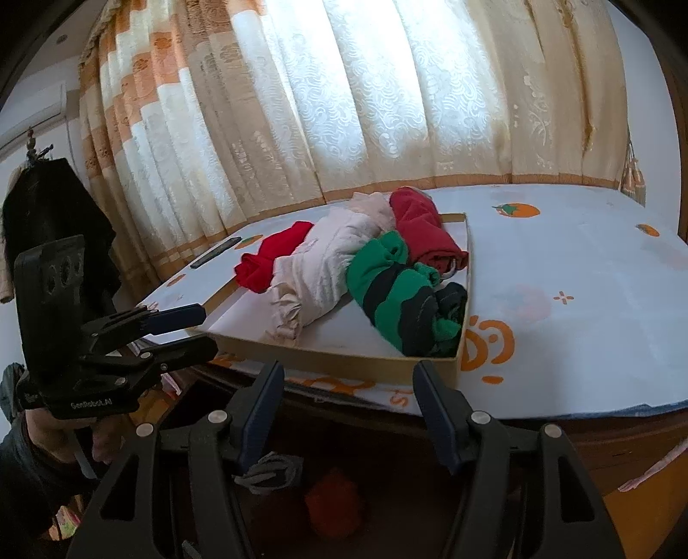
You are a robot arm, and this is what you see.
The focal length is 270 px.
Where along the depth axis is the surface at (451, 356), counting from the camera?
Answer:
It's roughly 6.6 in from the lens.
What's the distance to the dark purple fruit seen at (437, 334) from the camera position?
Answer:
The camera can't see the dark purple fruit from here.
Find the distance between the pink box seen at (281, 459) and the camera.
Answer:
I don't see the pink box anywhere in the frame.
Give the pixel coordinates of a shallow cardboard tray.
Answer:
(344, 363)
